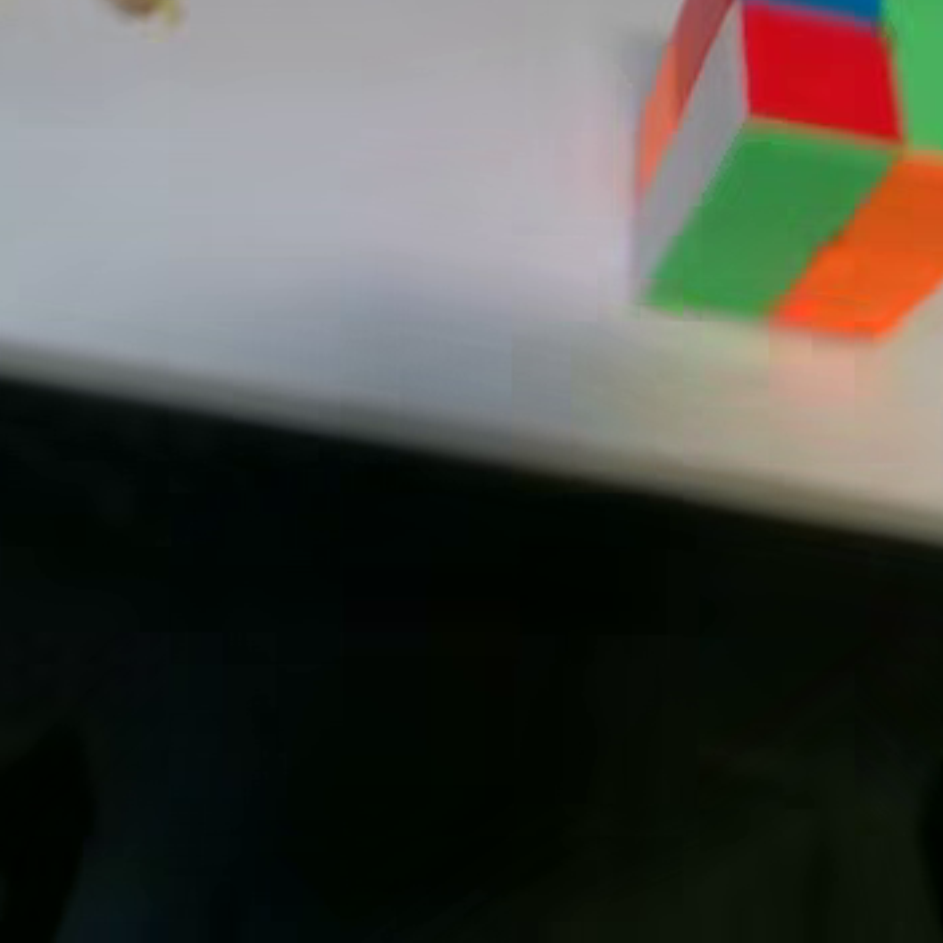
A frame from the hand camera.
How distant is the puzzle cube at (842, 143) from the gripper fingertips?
96 millimetres from the fingertips.

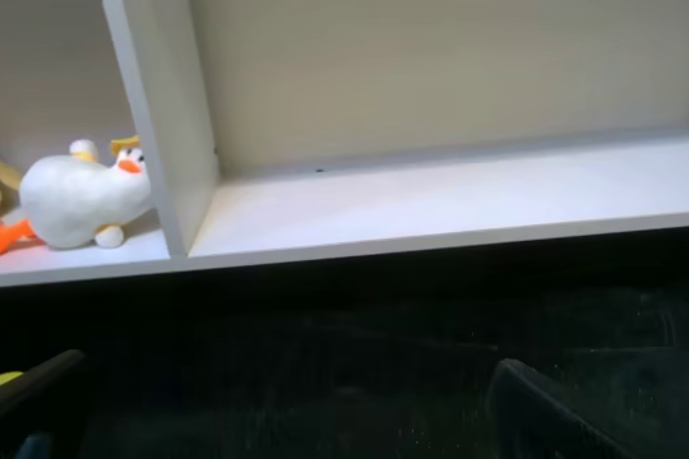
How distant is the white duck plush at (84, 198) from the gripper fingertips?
283 millimetres from the fingertips.

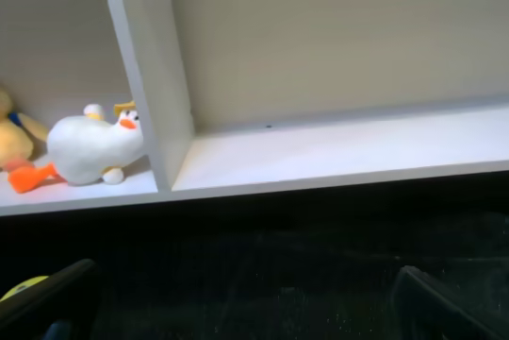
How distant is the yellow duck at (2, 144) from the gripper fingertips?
441 millimetres from the fingertips.

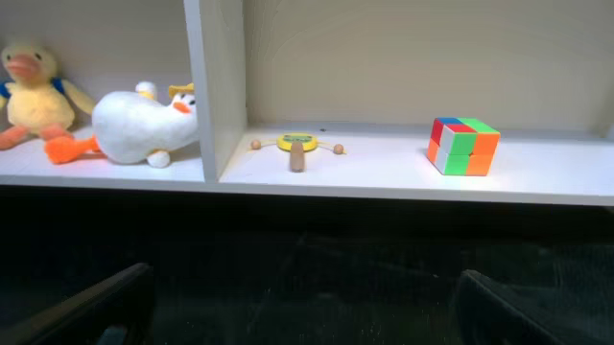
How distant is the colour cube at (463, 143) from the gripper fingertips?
280 millimetres from the fingertips.

